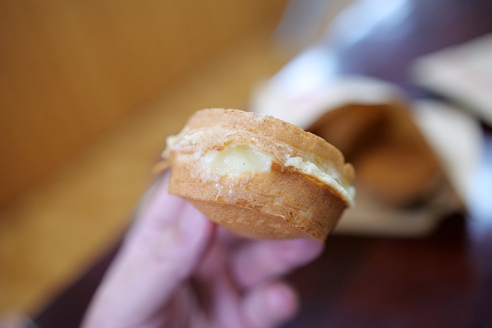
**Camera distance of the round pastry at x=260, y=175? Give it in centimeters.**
about 19.0 centimeters

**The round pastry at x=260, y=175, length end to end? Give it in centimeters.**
about 7.3 centimeters

